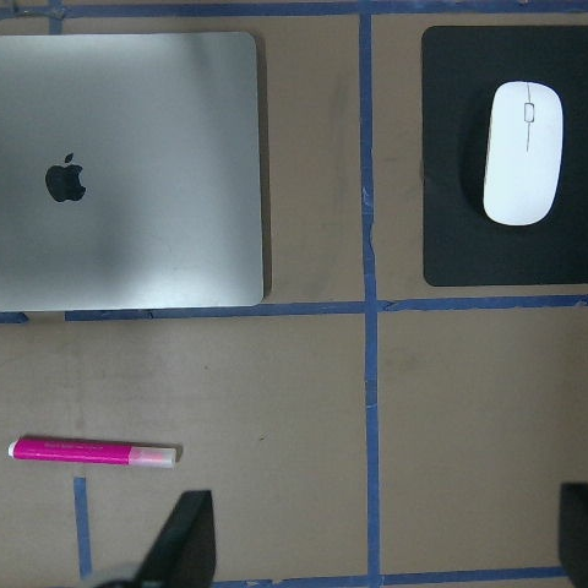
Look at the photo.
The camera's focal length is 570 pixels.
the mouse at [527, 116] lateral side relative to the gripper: Right
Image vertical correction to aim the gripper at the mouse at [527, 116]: Up
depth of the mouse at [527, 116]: 443 mm
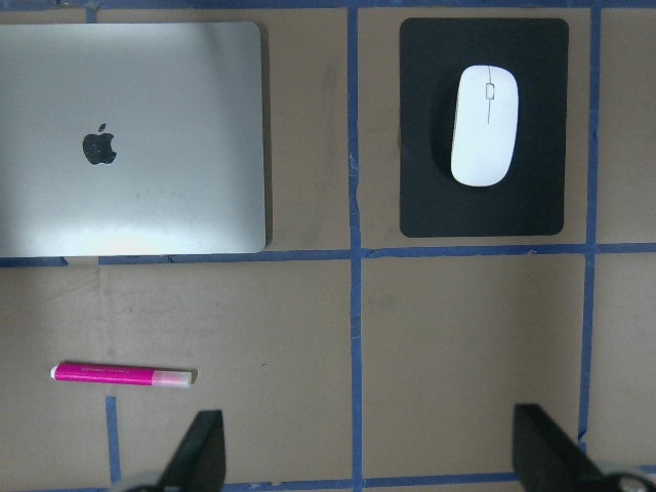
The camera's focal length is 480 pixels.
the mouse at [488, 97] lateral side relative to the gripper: Right
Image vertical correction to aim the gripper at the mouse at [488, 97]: Up
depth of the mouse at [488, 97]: 440 mm
